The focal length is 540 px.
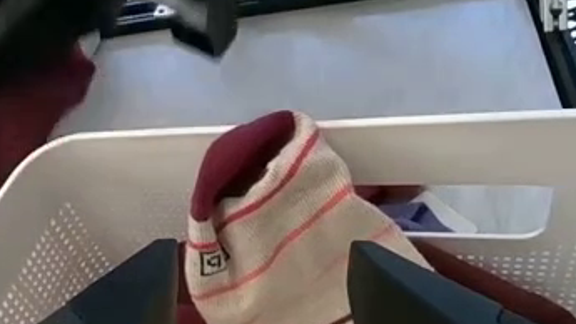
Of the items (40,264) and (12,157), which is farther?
(12,157)

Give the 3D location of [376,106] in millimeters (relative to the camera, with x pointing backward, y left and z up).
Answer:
(-533, -81, 53)

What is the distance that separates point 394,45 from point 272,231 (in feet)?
1.497

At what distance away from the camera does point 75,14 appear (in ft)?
0.776

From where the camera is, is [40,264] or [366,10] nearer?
[40,264]

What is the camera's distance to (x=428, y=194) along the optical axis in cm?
43.7

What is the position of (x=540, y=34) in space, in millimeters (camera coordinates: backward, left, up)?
(-569, -239, 123)

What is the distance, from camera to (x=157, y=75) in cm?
64.6

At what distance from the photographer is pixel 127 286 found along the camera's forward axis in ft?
0.260

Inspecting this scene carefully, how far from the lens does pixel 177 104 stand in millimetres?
595

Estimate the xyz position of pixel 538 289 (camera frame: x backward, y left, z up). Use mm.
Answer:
(-215, -91, -47)

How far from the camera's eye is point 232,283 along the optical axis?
18.5 centimetres

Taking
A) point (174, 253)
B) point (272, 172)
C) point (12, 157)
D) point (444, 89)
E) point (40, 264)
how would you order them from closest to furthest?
point (174, 253), point (272, 172), point (40, 264), point (12, 157), point (444, 89)

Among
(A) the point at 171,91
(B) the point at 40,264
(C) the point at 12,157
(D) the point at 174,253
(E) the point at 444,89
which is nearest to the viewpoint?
(D) the point at 174,253

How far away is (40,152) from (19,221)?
2.9 cm

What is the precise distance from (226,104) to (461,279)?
406mm

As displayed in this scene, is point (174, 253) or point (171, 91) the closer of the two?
point (174, 253)

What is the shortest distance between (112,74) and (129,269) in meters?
0.631

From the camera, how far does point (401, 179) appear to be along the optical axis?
193 millimetres

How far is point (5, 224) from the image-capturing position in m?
0.191

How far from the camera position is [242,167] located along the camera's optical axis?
0.587 feet

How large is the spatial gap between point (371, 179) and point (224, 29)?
9.3 cm

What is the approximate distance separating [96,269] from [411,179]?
14.3 centimetres
